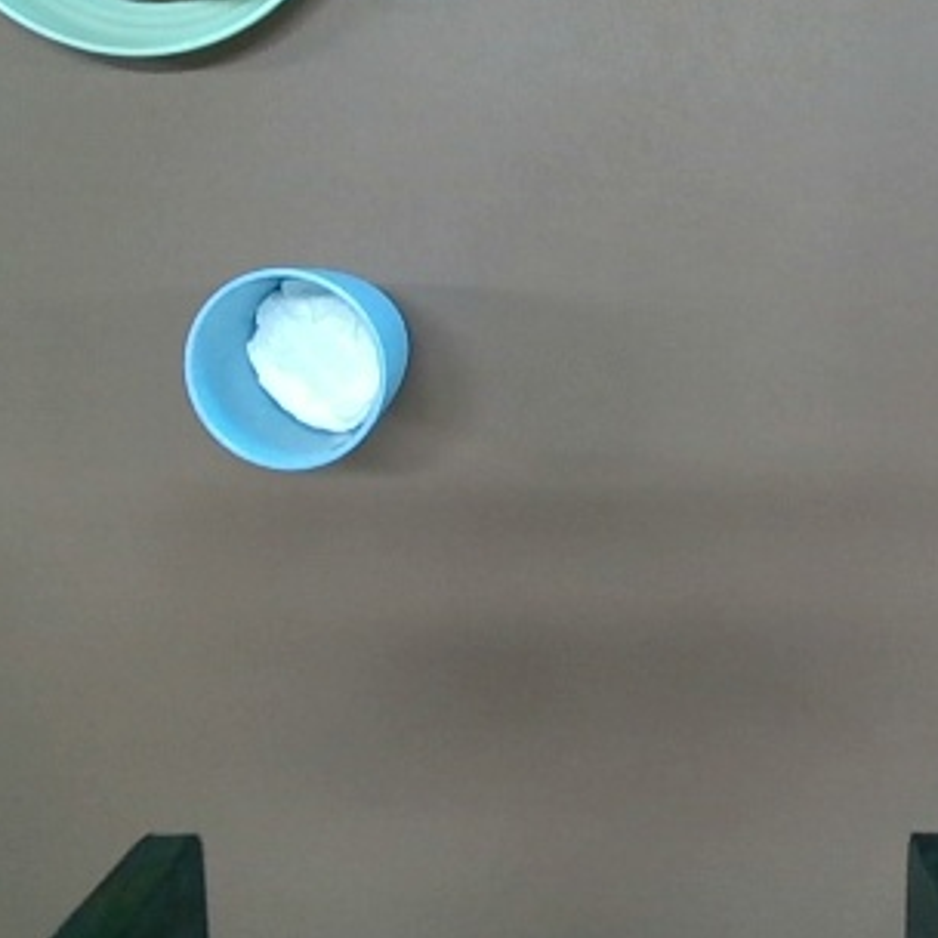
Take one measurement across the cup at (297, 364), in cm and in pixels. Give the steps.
Real span ~ 9.1 cm
Endpoints: (297, 269), (297, 470)
Apparent span = 470 - 269 = 201 px
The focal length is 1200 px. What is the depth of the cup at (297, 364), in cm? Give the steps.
Distance from the camera = focal length * real span / apparent span = 1200 * 9.1 / 201 = 54.3 cm
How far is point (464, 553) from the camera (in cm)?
58.2
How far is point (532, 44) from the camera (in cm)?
54.1
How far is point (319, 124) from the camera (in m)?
0.548
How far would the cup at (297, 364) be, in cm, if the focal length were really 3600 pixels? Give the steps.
Distance from the camera = focal length * real span / apparent span = 3600 * 9.1 / 201 = 163.0 cm
